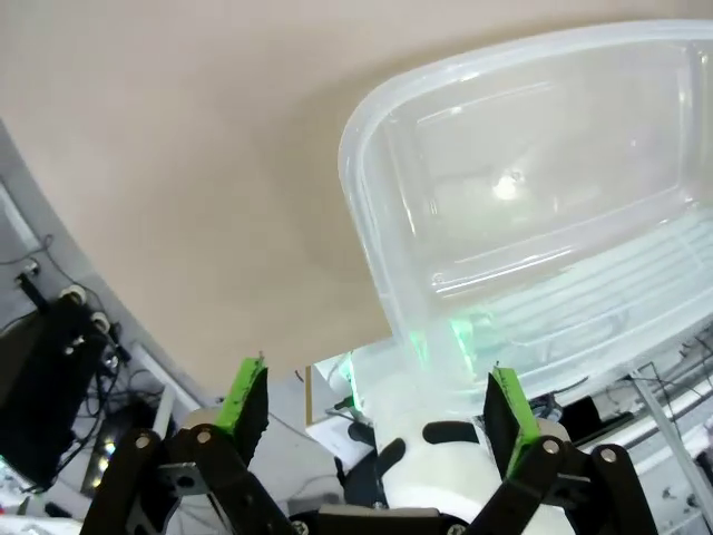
**Question:** From this vantage point, how far off is point (x=379, y=13)?
Options: 0.106 meters | 0.209 meters | 0.054 meters | 0.027 meters
**Answer:** 0.209 meters

**Question:** From this vantage point, how far off is point (x=587, y=69)?
Options: 0.255 meters | 0.407 meters | 0.160 meters | 0.648 meters
**Answer:** 0.255 meters

**Question:** From this vantage point, how far off is point (x=217, y=70)?
Options: 0.342 meters | 0.573 meters | 0.204 meters
**Answer:** 0.204 meters

**Question:** From this vantage point, how far off is point (x=475, y=36)?
Options: 0.227 meters | 0.113 meters
**Answer:** 0.227 meters

**Question:** From this vantage point, how far off is point (x=155, y=449)?
Options: 0.021 meters | 0.185 meters | 0.090 meters | 0.044 meters
**Answer:** 0.090 meters

